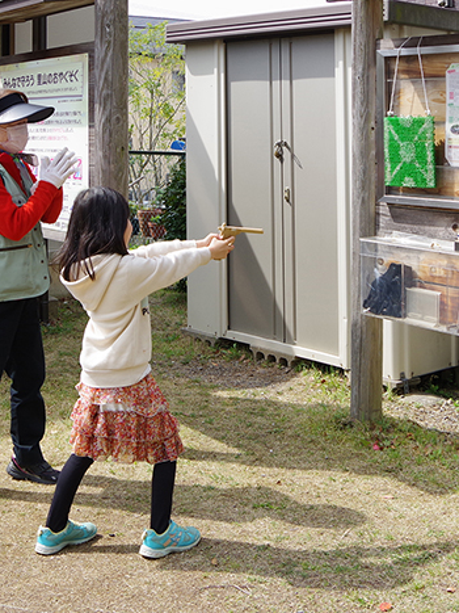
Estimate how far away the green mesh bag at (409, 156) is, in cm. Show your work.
Edges: (409, 116), (409, 187)
Physical size: about 36.4 cm
Size in the image = 187 - 116 = 71 px
Focal length: about 950 px
Depth = focal length * physical size / size in the image = 950 * 36.4 / 71 = 487.0 cm
